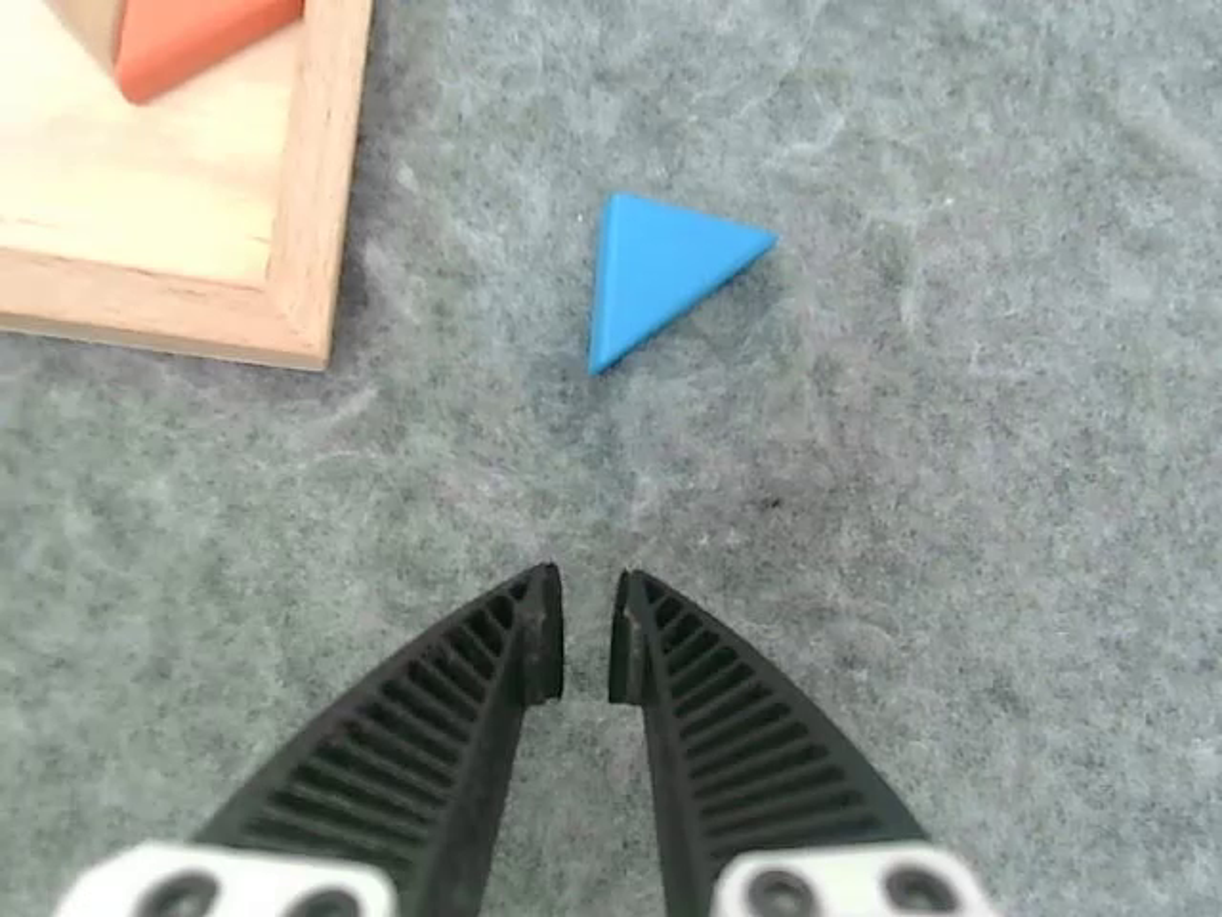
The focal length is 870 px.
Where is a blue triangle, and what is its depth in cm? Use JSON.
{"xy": [659, 268], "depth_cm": 16.7}
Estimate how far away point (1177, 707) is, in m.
0.196
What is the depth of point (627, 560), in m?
0.163
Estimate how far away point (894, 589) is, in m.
0.180
